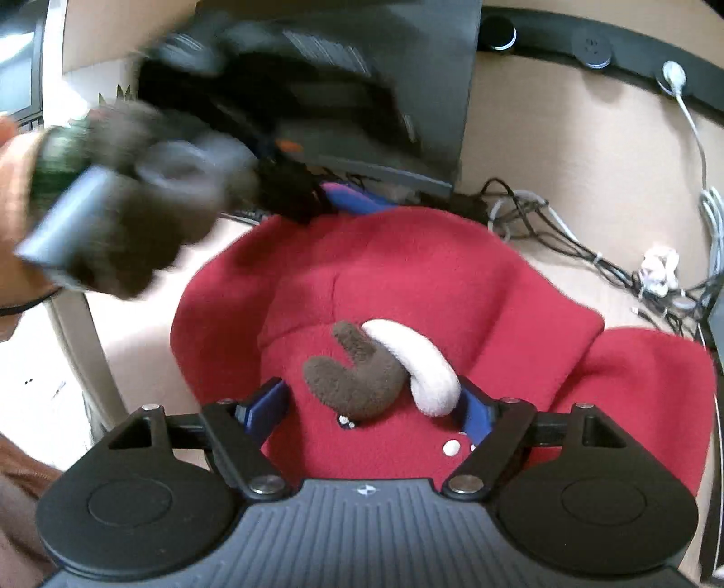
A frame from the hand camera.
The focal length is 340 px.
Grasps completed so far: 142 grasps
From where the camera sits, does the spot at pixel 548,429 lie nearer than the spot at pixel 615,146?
yes
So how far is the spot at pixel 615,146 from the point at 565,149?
8.0 centimeters
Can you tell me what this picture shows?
It shows my black gripper in front of a red plush item with a brown and white soft decoration, on a desk cluttered with cables.
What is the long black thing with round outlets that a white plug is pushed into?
It looks like a power strip.
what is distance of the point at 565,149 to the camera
39.2 centimeters
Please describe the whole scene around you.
A large red plush item lies in front of my gripper, with dark equipment blurred at the upper left. Behind it are a dark monitor-like panel, tangled black and white cables and a black power strip with a white plug. Everything is set against a pale beige surface.
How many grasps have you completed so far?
I have completed 142 grasps so far.
